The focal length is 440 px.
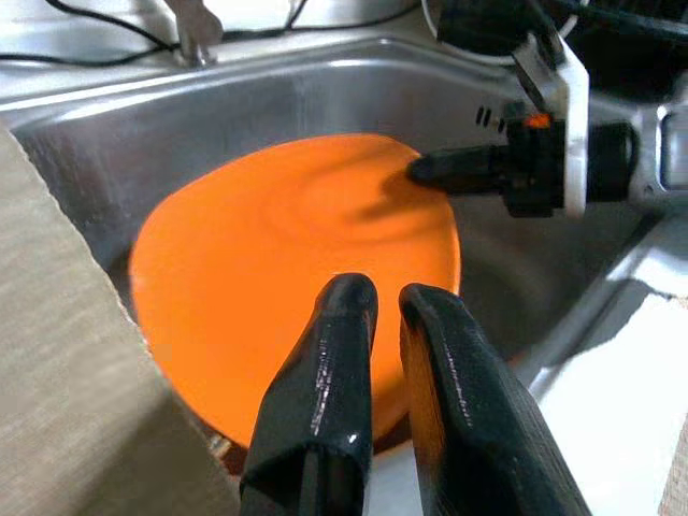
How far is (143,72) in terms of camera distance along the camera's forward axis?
0.39 meters

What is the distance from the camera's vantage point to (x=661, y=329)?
179 mm

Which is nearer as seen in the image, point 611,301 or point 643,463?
point 643,463

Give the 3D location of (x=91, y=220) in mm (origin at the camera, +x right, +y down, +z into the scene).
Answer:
(-212, -35, 360)

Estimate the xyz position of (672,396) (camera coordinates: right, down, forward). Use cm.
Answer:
(11.6, 4.7, 15.4)

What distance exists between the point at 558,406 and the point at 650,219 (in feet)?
0.52

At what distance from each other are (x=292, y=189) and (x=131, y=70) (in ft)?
0.71

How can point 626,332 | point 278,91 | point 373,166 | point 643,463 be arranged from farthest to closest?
point 278,91
point 373,166
point 626,332
point 643,463

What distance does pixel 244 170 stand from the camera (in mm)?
320

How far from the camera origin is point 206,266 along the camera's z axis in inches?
9.81

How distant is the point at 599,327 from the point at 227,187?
23.6cm

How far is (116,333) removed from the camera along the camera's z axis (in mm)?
157

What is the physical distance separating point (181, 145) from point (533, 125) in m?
0.30

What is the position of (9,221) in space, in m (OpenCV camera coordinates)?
(-0.156, -0.019, 0.200)

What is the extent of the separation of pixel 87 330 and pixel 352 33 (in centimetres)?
50.4

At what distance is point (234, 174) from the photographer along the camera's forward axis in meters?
0.31

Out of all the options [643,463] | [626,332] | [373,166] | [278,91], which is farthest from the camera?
[278,91]

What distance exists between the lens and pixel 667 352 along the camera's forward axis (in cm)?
17.0

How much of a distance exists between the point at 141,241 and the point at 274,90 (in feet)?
0.81

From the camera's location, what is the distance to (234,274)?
24.5 cm

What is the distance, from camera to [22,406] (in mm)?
134

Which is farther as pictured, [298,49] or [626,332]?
[298,49]

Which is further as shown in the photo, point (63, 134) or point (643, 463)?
point (63, 134)
